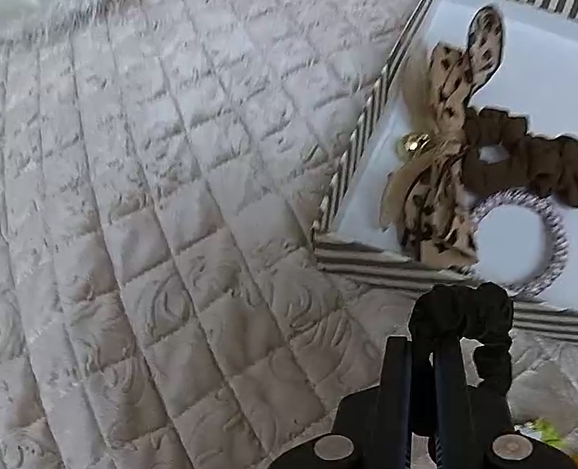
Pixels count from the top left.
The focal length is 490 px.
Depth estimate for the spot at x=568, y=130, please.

24.6 centimetres

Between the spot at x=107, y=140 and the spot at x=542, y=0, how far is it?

29.4 centimetres

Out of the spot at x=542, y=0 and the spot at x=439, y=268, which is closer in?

the spot at x=439, y=268

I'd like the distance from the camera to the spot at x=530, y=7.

28.1 centimetres

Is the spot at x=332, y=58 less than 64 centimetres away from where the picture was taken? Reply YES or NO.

YES

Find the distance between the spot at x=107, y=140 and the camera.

28.0 centimetres

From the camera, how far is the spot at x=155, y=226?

24.7 centimetres

